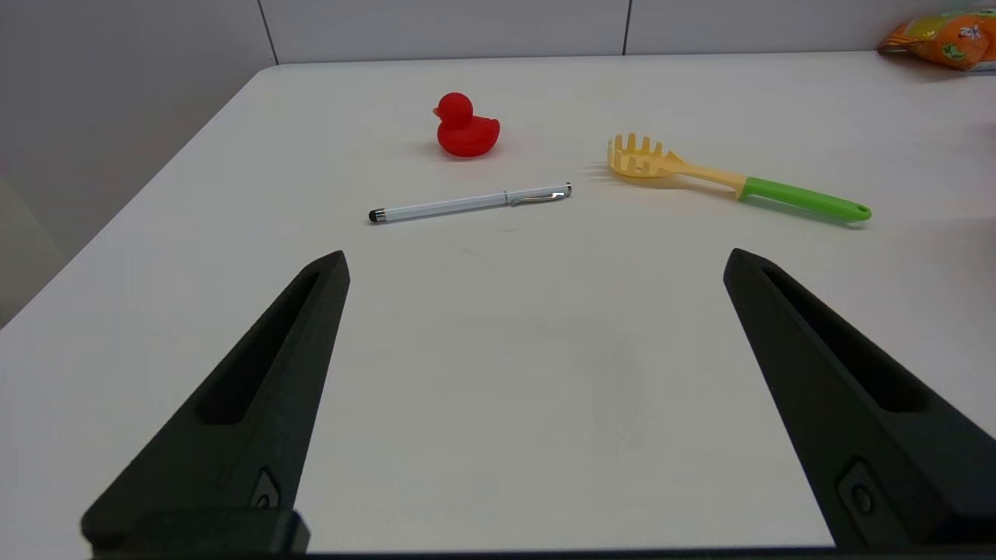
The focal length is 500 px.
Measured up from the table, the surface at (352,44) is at 2.0 cm.
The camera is 18.9 cm above the table.
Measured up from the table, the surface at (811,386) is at 11.6 cm.
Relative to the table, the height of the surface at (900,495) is 12.2 cm.
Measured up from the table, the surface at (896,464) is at 12.4 cm.
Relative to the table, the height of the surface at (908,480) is 12.5 cm.
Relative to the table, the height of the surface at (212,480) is 12.9 cm.
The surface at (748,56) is 0.0 cm above the table.
